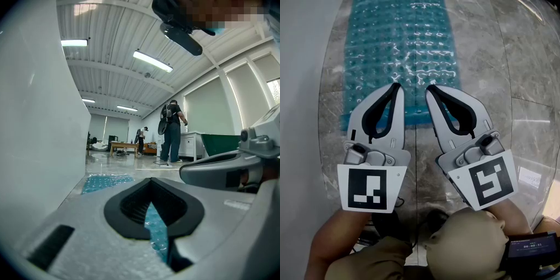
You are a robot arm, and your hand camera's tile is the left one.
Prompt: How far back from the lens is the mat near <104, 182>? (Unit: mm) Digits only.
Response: 606

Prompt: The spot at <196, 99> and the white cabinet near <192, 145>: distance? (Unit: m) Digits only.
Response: 1.765

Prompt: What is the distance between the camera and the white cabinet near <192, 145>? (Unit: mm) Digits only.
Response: 1897

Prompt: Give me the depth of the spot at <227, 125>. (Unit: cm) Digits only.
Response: 144.2

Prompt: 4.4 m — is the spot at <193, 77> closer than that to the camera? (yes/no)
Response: yes

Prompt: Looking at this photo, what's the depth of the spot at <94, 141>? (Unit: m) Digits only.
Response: 5.172

